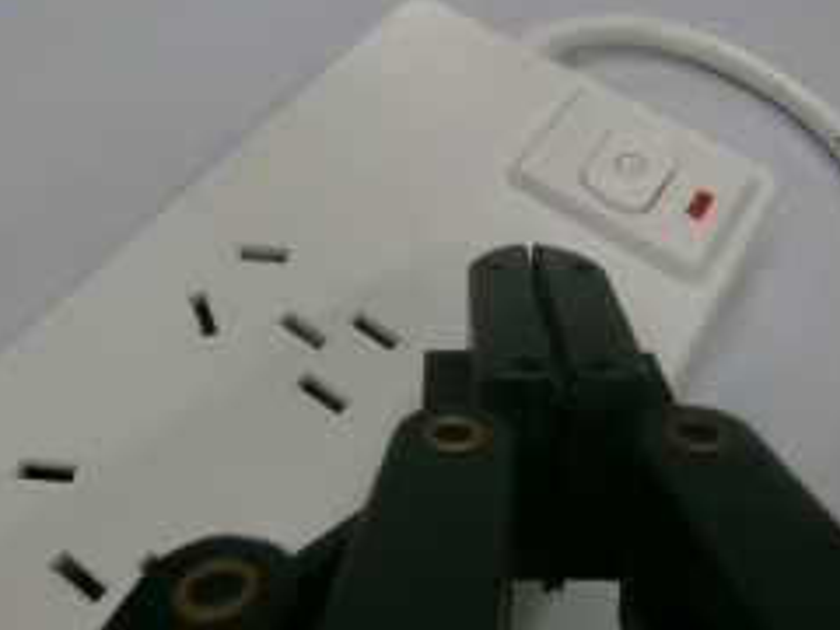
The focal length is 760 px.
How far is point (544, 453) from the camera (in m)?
0.08
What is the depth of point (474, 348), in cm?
8.5
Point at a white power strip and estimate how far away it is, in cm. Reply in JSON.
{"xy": [187, 411], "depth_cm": 10.9}
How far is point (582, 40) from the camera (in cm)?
18.3
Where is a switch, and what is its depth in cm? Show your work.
Position in the image: (635, 162)
Edge pixels: (603, 143), (661, 187)
Span in pixels = √((661 − 603)² + (187 − 143)²) = 73 px
Real span ≈ 1.3 cm
Depth = focal length × real span / span in pixels = 760 × 1.3 / 73 = 13.5 cm
